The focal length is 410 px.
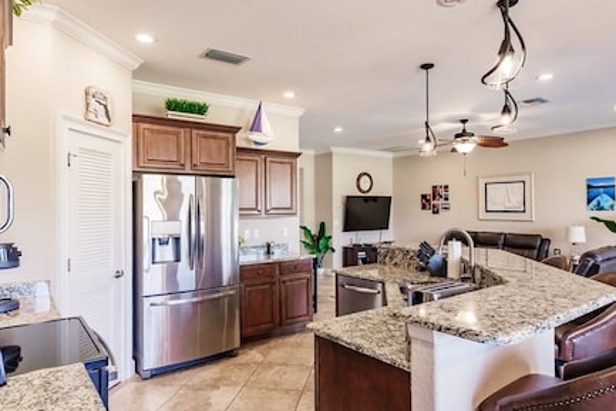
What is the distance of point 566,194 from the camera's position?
652 cm

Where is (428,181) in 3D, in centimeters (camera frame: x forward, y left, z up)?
(870, -261, 52)

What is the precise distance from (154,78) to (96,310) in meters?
2.17

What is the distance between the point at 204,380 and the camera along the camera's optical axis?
11.5 ft

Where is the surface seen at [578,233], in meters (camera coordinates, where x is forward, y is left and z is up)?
(5.96, -4.06, -0.43)

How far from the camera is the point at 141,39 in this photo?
3.11m

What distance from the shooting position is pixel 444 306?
1.41 m

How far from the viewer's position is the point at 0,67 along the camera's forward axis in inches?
57.2

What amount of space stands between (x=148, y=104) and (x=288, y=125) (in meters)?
1.67

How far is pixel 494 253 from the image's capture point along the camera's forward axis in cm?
305

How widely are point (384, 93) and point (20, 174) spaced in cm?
341

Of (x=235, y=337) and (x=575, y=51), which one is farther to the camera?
(x=235, y=337)

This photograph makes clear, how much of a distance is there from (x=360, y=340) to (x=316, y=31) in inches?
88.8

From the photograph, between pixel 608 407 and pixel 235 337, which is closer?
pixel 608 407

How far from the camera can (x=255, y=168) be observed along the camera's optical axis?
4.73m

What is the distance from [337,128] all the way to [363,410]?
537 cm

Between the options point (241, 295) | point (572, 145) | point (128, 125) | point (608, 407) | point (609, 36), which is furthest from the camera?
point (572, 145)

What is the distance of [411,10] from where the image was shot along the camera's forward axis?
259cm

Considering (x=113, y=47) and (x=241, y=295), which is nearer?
(x=113, y=47)

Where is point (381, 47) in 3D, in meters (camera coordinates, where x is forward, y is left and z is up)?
(3.21, -0.59, 1.25)

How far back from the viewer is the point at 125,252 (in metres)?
3.49

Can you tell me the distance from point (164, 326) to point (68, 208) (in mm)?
1310

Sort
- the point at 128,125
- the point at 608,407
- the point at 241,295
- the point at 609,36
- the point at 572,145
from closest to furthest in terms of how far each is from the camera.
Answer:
the point at 608,407
the point at 609,36
the point at 128,125
the point at 241,295
the point at 572,145
